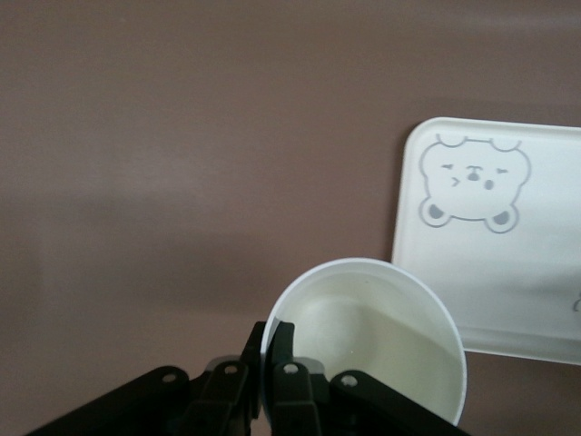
Need depth of the held cup at [380, 336] from the camera.
[1] 0.32 m
[2] 0.55 m
[3] 0.92 m
[4] 0.19 m
[4]
Which one's nearer, pixel [258, 381] or pixel [294, 237]?
[1] pixel [258, 381]
[2] pixel [294, 237]
[1]
Farther one, pixel [450, 178] or pixel [445, 318]?
[1] pixel [450, 178]
[2] pixel [445, 318]
[1]
camera to pixel [79, 189] distance pls
[1] 0.75 m
[2] 1.48 m
[3] 0.38 m
[3]
